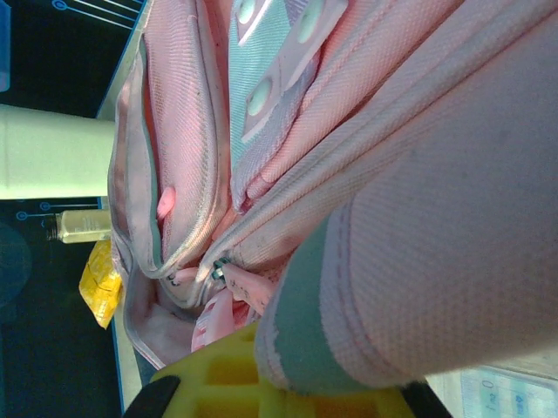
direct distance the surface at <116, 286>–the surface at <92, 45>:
39.8 cm
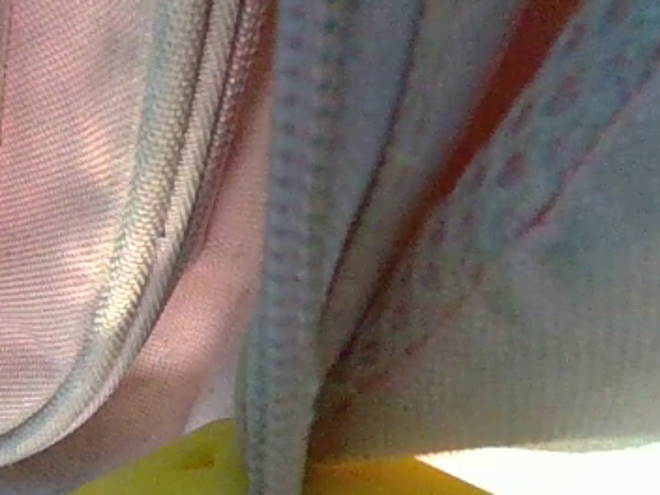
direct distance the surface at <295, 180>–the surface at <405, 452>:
3.3 cm
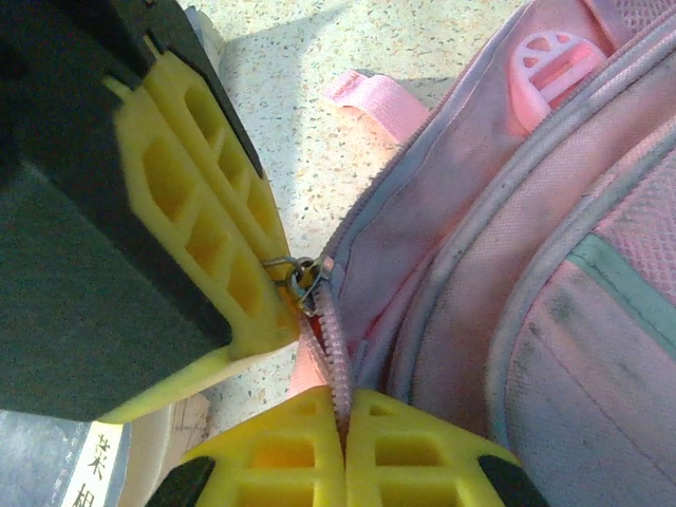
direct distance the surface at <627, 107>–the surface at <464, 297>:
6.8 cm
